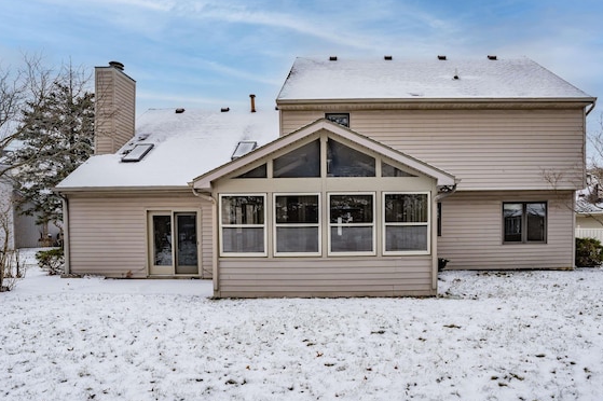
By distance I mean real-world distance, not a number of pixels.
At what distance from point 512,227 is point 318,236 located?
7.58 metres

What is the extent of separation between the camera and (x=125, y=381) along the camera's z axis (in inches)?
191

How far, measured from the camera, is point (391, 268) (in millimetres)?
8837

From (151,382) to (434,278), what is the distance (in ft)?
20.7

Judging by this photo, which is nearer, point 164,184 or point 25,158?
point 164,184

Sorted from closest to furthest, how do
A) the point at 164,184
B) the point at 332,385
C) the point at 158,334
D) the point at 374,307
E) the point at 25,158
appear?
the point at 332,385 < the point at 158,334 < the point at 374,307 < the point at 164,184 < the point at 25,158

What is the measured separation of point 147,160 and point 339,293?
8.12m

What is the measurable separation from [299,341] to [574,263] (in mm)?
11240

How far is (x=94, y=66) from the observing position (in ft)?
45.6

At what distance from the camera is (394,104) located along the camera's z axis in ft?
38.7

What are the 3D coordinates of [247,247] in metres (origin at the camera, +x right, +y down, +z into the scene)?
(-1.25, 1.09, 9.07)

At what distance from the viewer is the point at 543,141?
11.9 meters

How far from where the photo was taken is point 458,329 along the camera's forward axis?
6317mm

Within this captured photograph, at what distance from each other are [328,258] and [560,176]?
329 inches

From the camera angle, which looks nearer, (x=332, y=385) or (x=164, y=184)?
(x=332, y=385)

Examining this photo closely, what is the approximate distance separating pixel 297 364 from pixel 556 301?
6.23m

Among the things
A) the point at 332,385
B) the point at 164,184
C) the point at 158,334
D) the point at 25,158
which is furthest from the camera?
the point at 25,158

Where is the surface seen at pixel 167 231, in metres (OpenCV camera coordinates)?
(-4.21, 0.96, 12.37)

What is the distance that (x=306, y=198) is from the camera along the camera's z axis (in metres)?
8.89

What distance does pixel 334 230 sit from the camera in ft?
29.2

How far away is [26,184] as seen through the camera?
23035mm

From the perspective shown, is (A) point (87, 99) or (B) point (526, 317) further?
(A) point (87, 99)

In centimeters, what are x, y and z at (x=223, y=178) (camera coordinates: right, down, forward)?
(-177, -51, 889)
